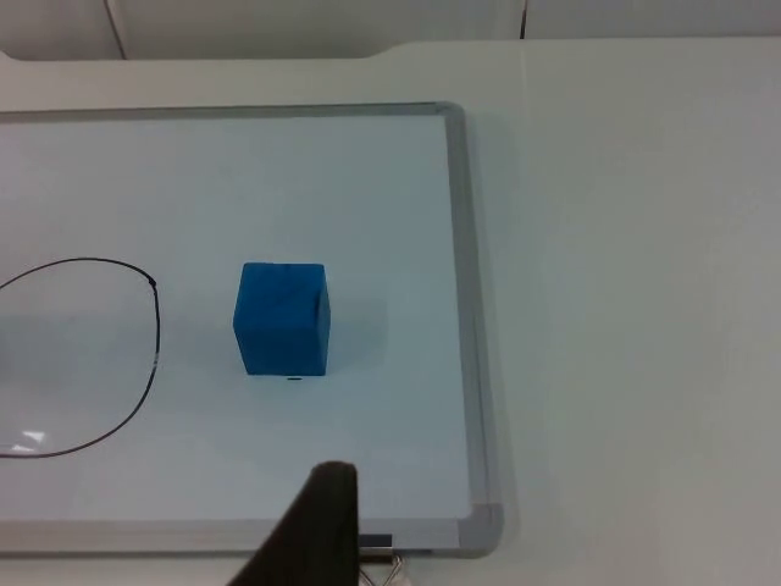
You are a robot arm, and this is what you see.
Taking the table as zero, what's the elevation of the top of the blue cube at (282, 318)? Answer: 5.6 cm
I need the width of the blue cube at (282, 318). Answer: 5.9 cm
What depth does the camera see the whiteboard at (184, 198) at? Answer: 56.0 cm
